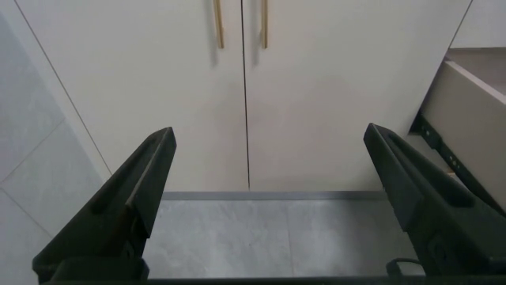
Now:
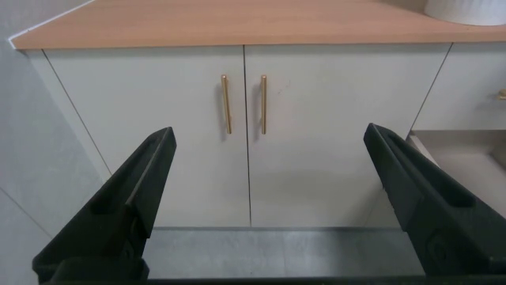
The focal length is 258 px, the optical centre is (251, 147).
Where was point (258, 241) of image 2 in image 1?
[257, 210]
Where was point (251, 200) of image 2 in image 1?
[249, 154]
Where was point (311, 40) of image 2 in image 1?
out of view
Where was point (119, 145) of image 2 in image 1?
[89, 73]
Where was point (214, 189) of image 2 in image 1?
[205, 138]
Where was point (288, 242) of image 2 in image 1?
[292, 212]
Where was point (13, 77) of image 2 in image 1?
out of view
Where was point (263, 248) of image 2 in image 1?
[264, 219]
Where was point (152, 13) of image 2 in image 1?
out of view
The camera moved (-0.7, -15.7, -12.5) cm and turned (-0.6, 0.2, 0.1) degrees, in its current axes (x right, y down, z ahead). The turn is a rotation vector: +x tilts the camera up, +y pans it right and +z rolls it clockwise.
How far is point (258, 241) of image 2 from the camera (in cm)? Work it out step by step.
Same point in image 1: (257, 210)
Lens distortion: small
With the camera's turn undone = (257, 210) rotated by (0.6, -0.2, -0.1) degrees = (256, 207)
Shift in y = 207 - 241 = -34 px
Pixels from centre = 207 - 147 = 60 px
Depth = (focal length * move down - pixels from centre * move ahead) / shift = (258 * (-15.7) - 60 * (-12.5)) / (-34) = (-4050.6 - (-750)) / (-34) = -3300.6 / (-34) = 97.1 cm
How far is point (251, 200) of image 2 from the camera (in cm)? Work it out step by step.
Same point in image 1: (249, 154)
Lens distortion: small
With the camera's turn undone = (249, 154) rotated by (0.6, -0.2, -0.1) degrees = (248, 151)
Shift in y = 151 - 200 = -49 px
Pixels from centre = 151 - 147 = 4 px
Depth = (focal length * move down - pixels from centre * move ahead) / shift = (258 * (-15.7) - 4 * (-12.5)) / (-49) = (-4050.6 - (-50)) / (-49) = -4000.6 / (-49) = 81.6 cm
